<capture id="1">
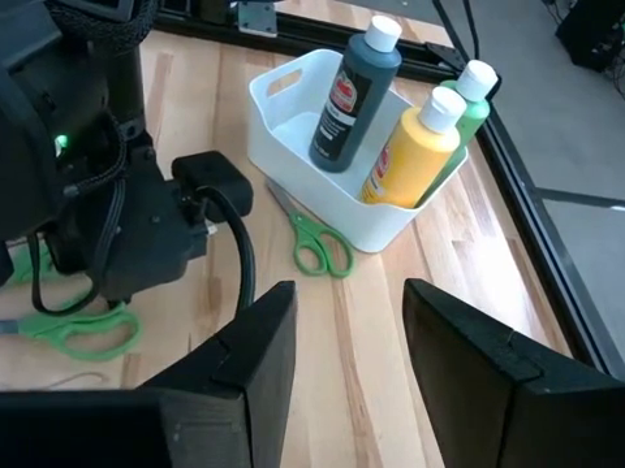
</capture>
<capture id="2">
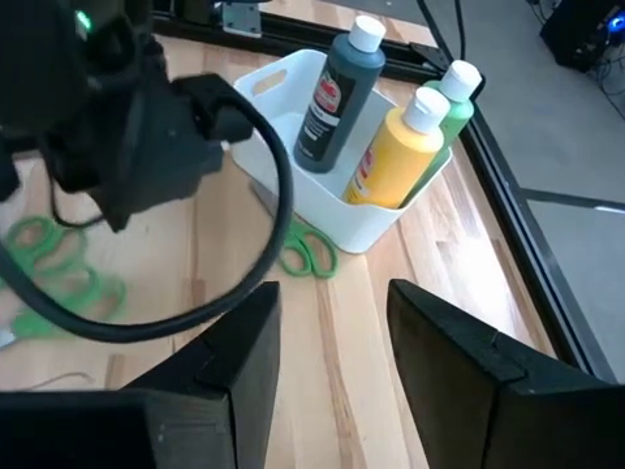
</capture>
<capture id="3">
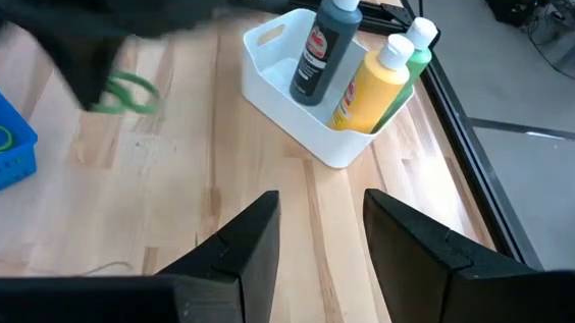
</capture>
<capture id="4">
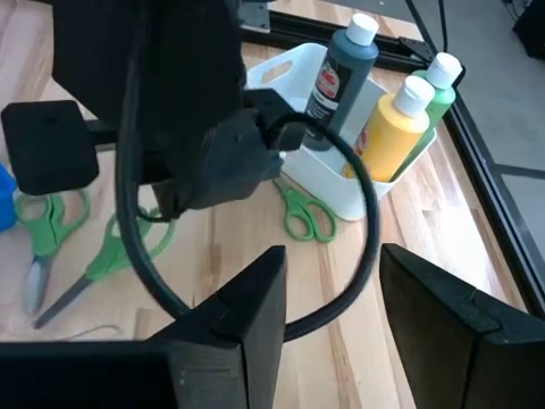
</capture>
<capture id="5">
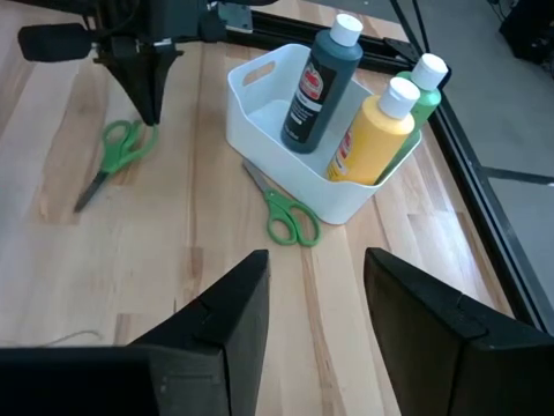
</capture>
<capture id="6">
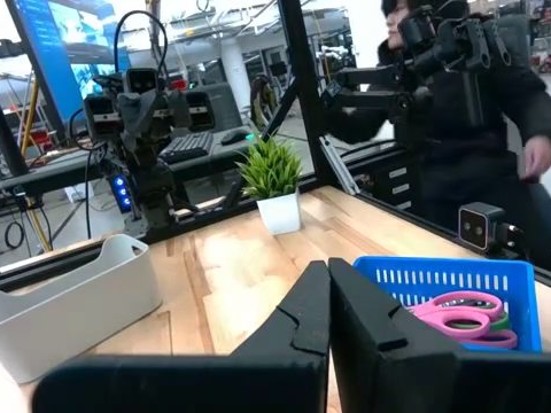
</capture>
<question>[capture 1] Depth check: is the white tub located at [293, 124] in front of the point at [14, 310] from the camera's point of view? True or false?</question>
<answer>false</answer>
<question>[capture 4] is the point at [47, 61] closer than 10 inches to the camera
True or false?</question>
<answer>false</answer>
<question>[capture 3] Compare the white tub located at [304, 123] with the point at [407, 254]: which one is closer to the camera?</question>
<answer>The point at [407, 254], it seems.</answer>
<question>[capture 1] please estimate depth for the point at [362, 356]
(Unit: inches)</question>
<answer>13.9 inches.</answer>
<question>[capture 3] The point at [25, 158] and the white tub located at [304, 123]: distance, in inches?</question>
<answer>Around 10.5 inches, point to point.</answer>
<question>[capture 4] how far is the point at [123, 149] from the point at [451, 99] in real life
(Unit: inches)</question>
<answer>approx 12.6 inches</answer>
